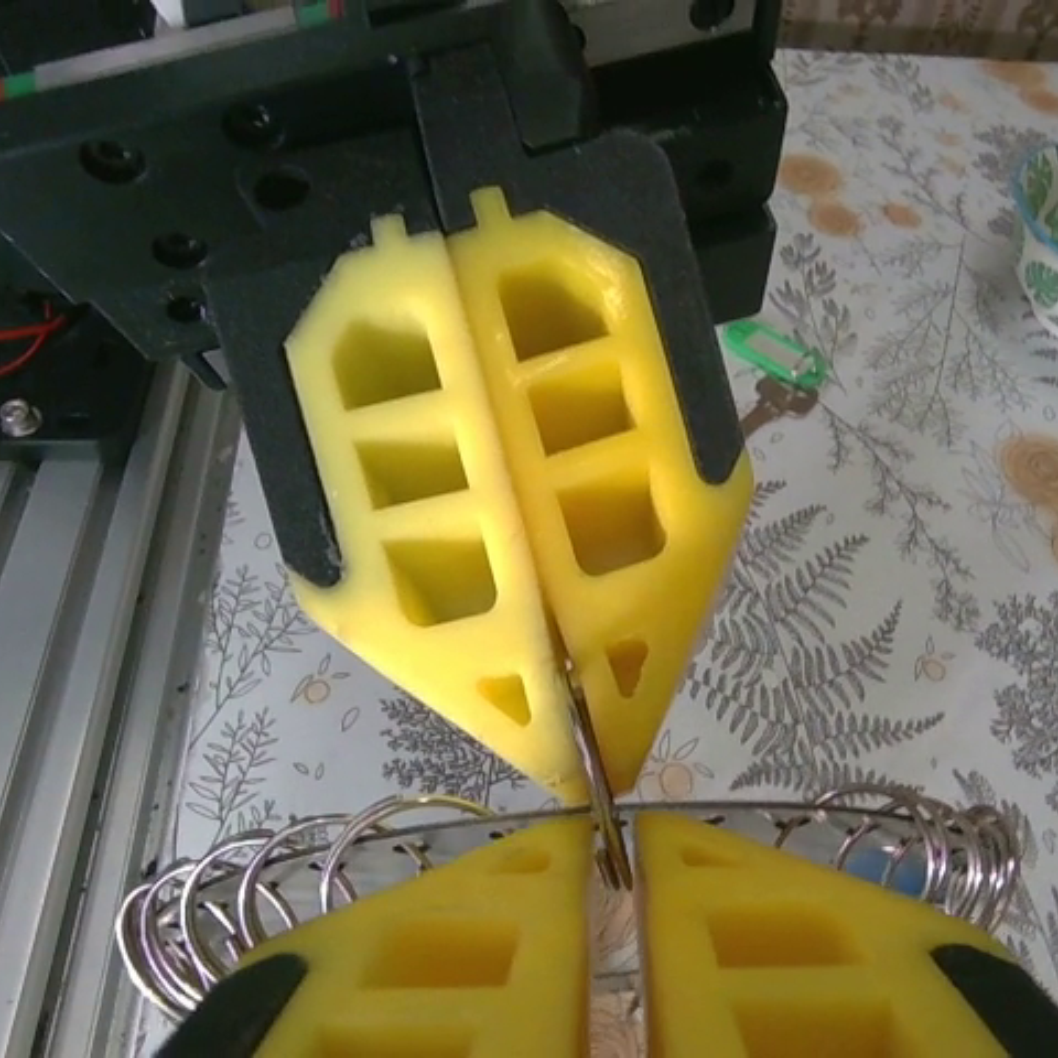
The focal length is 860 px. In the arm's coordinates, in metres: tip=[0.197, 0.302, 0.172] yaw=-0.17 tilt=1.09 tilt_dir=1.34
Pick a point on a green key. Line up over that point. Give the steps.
Green key: pixel (770, 353)
Where the gripper would land: (540, 1041)
Gap right in the picture ≈ 0.090 m
Gap up in the picture ≈ 0.259 m
Picture right, in the arm's axes = (cos(yaw), sin(yaw)) = (cos(-0.17), sin(-0.17)) = (0.986, -0.169)
Picture up, in the arm's axes = (-sin(yaw), cos(yaw)) = (0.169, 0.986)
Move = gap right × picture right + gap up × picture up = 0.090 × (0.986, -0.169) + 0.259 × (0.169, 0.986) = (0.133, 0.240) m
Goal = tip + move = (0.197, 0.302) + (0.133, 0.240) = (0.330, 0.542) m
Length of the move = √(0.133² + 0.240²) = 0.274 m
Lined up before moving (within 0.02 m)? 0.274 ≥ 0.02, so no
